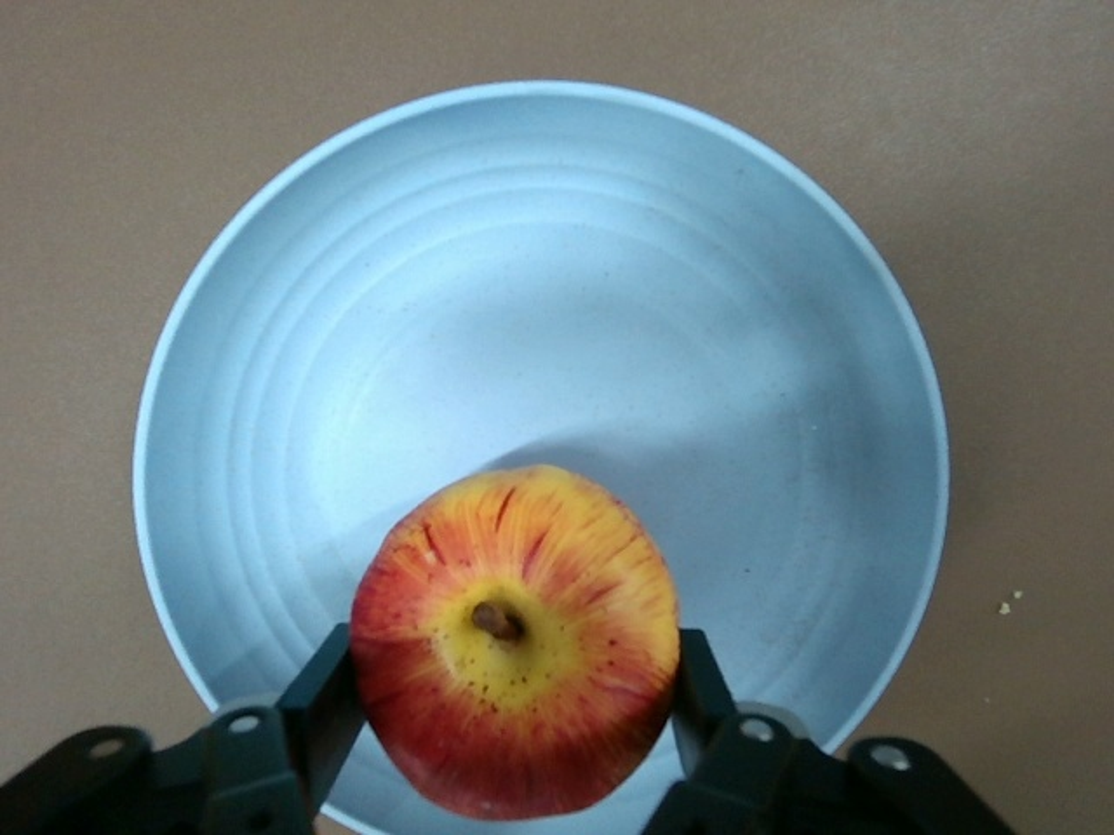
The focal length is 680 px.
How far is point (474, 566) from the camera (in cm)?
12.6
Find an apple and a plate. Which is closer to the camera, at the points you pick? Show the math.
Apple: pixel (516, 651), depth: about 12.5 cm
Plate: pixel (578, 277), depth: about 17.8 cm
Compare the depths: 12.5 < 17.8
Closer to the camera: apple
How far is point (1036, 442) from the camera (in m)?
0.19
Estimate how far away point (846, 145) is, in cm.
17.9
